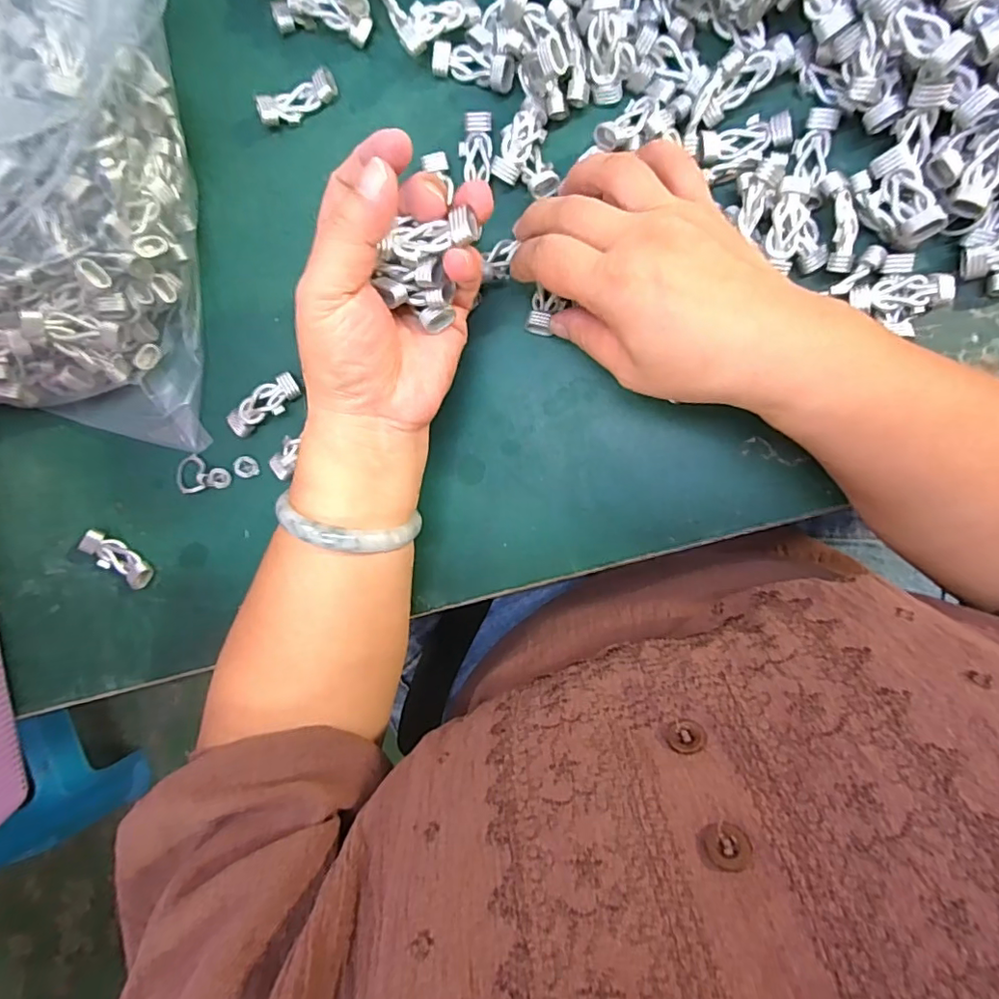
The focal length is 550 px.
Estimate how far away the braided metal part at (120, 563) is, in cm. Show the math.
Opposite edges: (83, 536), (151, 580)
True span ≈ 4.9 cm
Apparent span = √((151 − 83)² + (580 − 536)²) = 81 px
Depth = focal length × true span ÷ apparent span = 550 × 4.9 ÷ 81 = 33.3 cm
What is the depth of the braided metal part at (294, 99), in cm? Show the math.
Opposite edges: (258, 118), (336, 84)
True span ≈ 4.7 cm
Apparent span = √((336 − 258)² + (118 − 84)²) = 85 px
Depth = focal length × true span ÷ apparent span = 550 × 4.7 ÷ 85 = 30.4 cm
